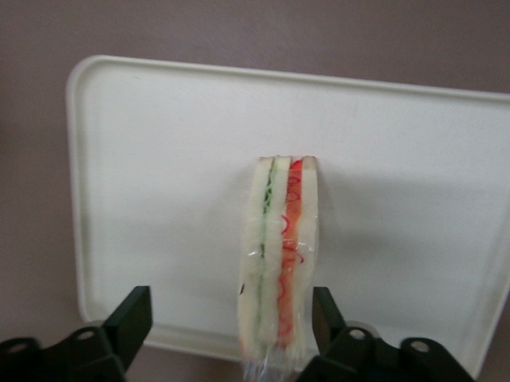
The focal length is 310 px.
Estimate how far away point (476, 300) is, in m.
0.271
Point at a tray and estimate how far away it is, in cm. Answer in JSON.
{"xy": [158, 158], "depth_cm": 27.1}
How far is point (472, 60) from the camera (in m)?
0.224
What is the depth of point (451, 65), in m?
0.227
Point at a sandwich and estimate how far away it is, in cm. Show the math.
Location: (280, 263)
Edges: (240, 266), (313, 271)
Apparent span = sqrt((313 - 240)**2 + (271 - 266)**2) = 73 px
Physical span ~ 4.9 cm
Depth = focal length * physical span / apparent span = 310 * 4.9 / 73 = 20.8 cm
